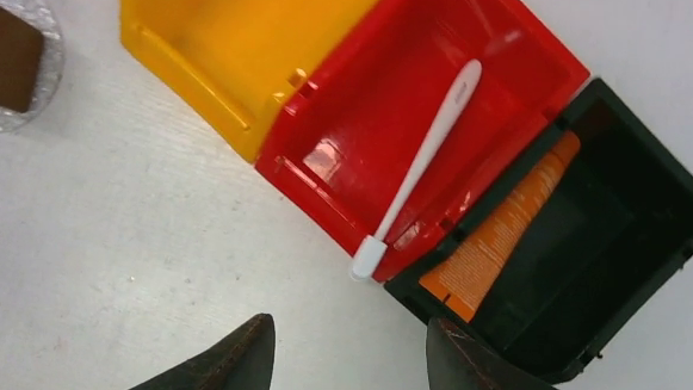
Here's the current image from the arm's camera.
Teleop check — nudging the hand 9 cm forward, would it still be short of the brown wooden block? Yes or no? Yes
Teleop check — nudging the hand 5 cm forward, would it still be short of the toothbrush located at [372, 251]? Yes or no? Yes
Is the toothbrush leftwards compared to the claw? Yes or no? No
Based on this wrist cam shot, is the brown wooden block left of where the TCP is now? Yes or no? Yes
